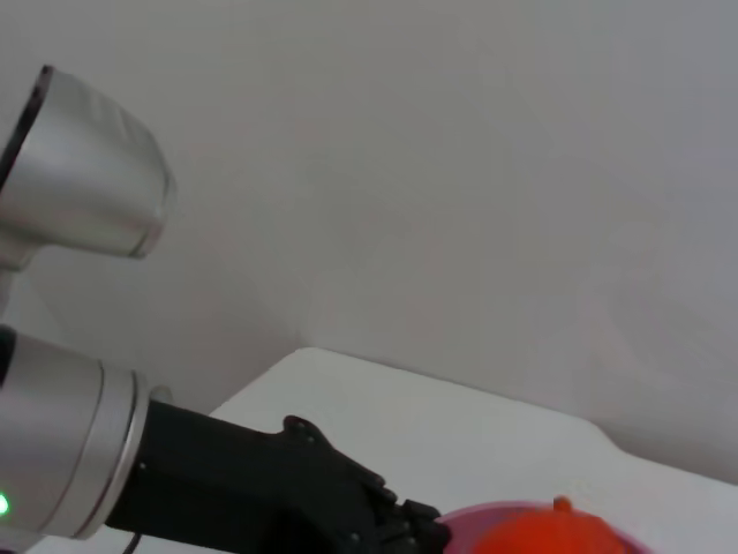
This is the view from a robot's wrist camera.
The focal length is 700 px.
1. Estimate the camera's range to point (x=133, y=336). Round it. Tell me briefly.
Close to 110 centimeters.
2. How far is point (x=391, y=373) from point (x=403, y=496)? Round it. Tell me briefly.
About 18 centimeters apart.
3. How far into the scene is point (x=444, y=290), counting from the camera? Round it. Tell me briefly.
Roughly 60 centimeters.
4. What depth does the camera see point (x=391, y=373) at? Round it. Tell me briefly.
About 71 centimeters from the camera.
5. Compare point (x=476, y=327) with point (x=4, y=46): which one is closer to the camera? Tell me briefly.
Point (x=476, y=327) is closer.
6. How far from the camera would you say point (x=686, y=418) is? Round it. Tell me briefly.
About 51 centimeters.
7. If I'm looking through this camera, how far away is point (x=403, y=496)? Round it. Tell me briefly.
Looks like 55 centimeters.
